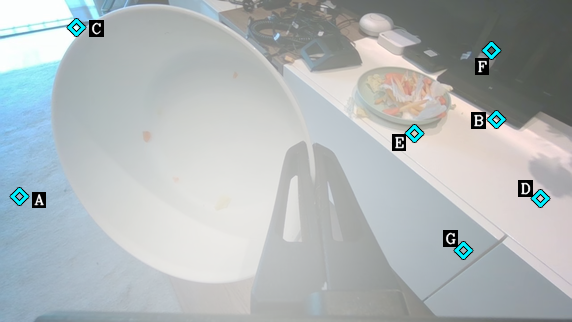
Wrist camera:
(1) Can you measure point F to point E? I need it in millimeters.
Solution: 352
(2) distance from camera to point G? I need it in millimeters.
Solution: 492
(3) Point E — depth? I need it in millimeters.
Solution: 575
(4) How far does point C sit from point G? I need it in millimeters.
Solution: 2266
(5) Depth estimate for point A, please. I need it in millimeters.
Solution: 930
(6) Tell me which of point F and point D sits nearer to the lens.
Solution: point D
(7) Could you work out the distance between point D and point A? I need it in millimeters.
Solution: 1367
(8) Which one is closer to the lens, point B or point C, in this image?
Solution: point B
